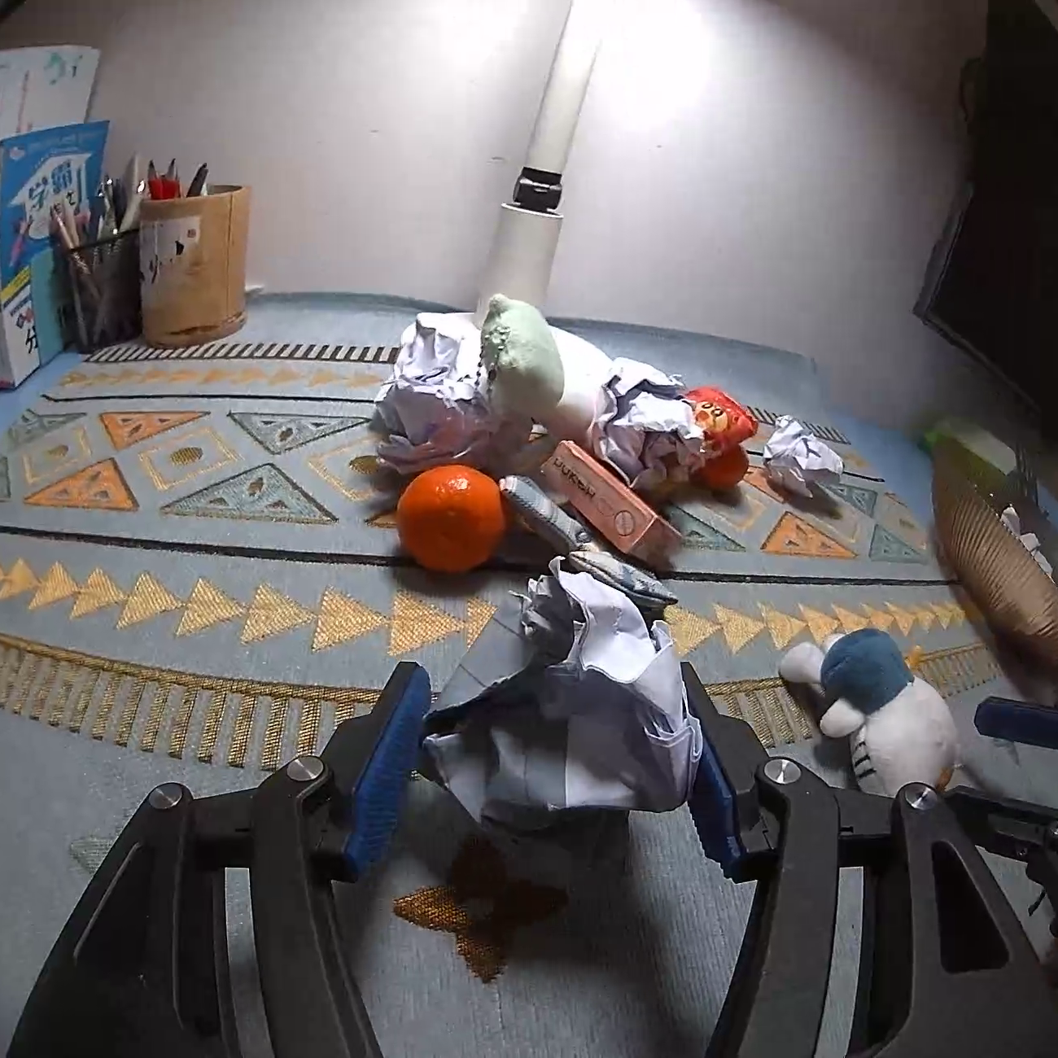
Which is nearer to us in this shot, the red snack packet or the orange tangerine? Use a full sentence.
Answer: For the red snack packet versus the orange tangerine, closer to the camera is the orange tangerine.
Which is farther away in this picture, the pink rectangular box or the brown cylindrical pen holder? Use a full sentence.
Answer: Of the pink rectangular box and the brown cylindrical pen holder, the more distant from the viewpoint is the brown cylindrical pen holder.
What's the spatial distance between the red snack packet at (721, 416) and the pink rectangular box at (615, 497)? Use a full sentence.
Answer: The direct distance between the red snack packet and the pink rectangular box works out to 103 mm.
Exceeds 18 mm in width: the orange tangerine? Yes or no?
Answer: yes
The pale green plush or the crumpled white paper ball, which one's closer? Use a full sentence.
Answer: In this photo, of the crumpled white paper ball and the pale green plush, the one closer to the camera is the crumpled white paper ball.
The grey-blue striped cloth — depth? Use a full sentence.
Answer: The distance from the camera to the grey-blue striped cloth is 186 mm.
